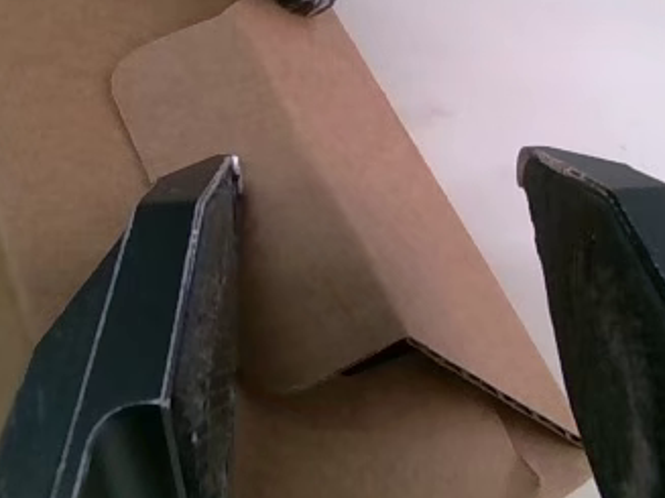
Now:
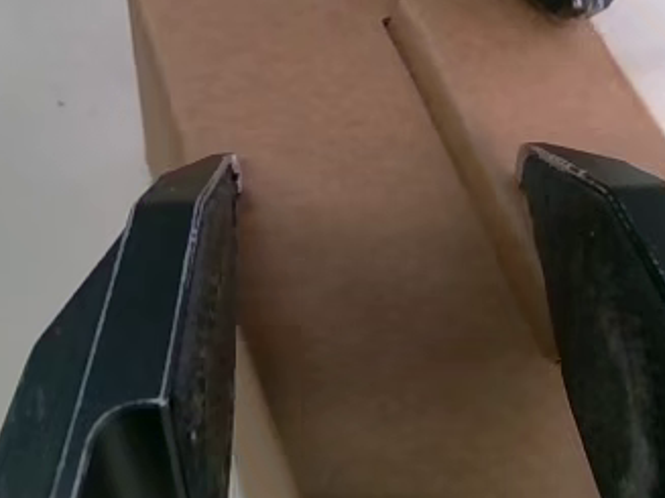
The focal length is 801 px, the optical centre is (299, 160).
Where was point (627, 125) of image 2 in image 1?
[349, 110]
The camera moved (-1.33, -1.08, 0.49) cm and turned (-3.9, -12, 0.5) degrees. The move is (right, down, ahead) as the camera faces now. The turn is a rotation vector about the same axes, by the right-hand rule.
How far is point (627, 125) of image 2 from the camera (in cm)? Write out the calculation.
Match in image 1: (349, 110)
Lens distortion: small
Corrected for the turn = (349, 110) rotated by (3.9, 12, -0.5) degrees = (523, 51)
Parallax in x = 523 - 627 = -104 px
Pixels from centre = 523 - 299 = 224 px
Depth = (focal length × move right - pixels from centre × move ahead) / parallax = (801 × (-1.33) - 224 × 0.49) / (-104) = (-1065.33 - 109.76) / (-104) = -1175.09 / (-104) = 11.3 cm
